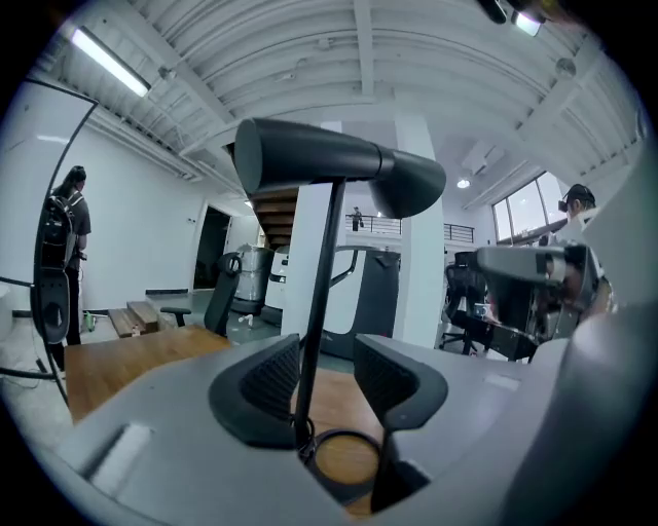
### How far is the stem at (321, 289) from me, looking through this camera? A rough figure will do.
Measured from the camera, the stem at (321, 289) is 12 cm away.

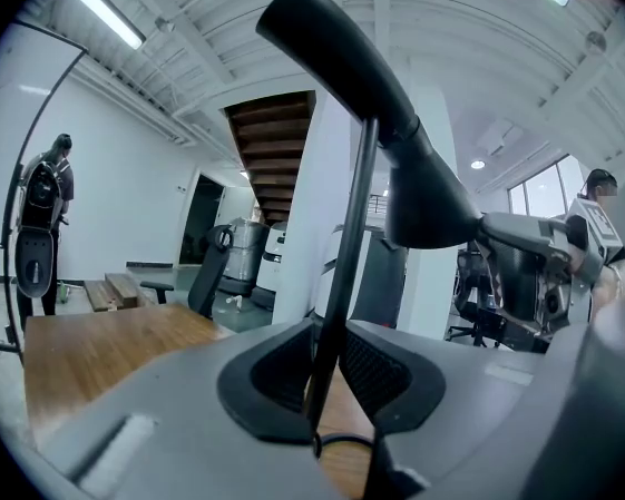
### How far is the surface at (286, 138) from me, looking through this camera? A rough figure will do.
Measured from the camera, the surface at (286, 138) is 215 cm away.

